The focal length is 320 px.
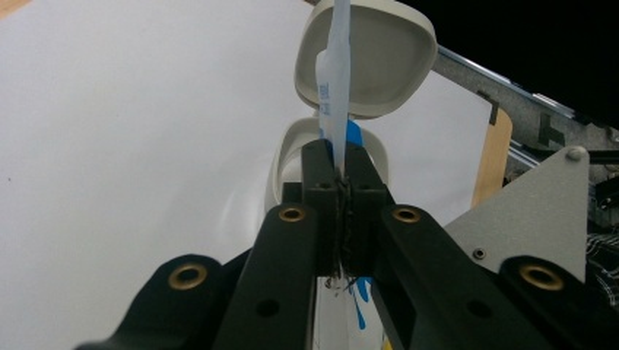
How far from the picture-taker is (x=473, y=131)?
39.0 centimetres

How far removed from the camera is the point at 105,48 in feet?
1.050

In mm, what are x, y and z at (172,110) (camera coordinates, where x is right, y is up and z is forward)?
(-133, 63, 308)

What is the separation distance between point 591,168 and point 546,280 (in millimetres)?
1689

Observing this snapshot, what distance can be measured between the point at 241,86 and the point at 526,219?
287 millimetres

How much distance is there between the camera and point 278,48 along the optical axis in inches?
14.75

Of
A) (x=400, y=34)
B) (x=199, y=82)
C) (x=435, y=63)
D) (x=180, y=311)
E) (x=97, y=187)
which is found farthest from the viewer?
(x=435, y=63)

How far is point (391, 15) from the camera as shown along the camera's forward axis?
0.152 m

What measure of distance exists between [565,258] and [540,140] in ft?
4.930

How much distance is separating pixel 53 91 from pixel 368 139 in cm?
28.9

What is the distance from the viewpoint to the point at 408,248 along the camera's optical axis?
66 mm

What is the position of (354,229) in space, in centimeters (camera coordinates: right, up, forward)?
(1.2, -1.5, 8.8)

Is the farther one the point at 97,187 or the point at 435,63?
the point at 435,63

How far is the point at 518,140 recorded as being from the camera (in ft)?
4.275

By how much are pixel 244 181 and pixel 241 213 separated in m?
0.031

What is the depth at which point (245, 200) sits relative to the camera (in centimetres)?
28.6

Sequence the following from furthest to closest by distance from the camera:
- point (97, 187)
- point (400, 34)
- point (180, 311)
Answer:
1. point (97, 187)
2. point (400, 34)
3. point (180, 311)

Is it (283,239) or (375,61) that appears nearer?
(283,239)

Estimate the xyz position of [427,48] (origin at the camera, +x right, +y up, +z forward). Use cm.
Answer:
(6.2, 6.7, 16.8)

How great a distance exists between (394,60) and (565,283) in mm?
151

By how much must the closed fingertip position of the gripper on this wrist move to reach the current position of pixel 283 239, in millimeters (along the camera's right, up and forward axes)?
(-15, -12, -43)

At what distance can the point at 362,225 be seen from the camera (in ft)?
0.286

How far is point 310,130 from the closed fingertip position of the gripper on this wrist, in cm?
11.2

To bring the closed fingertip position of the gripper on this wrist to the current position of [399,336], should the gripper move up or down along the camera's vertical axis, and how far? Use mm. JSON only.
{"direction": "down", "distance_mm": 33}

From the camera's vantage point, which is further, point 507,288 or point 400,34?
point 400,34

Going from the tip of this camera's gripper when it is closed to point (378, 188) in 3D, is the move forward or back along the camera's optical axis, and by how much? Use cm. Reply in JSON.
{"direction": "back", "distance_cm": 2.4}

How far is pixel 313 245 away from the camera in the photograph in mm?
67
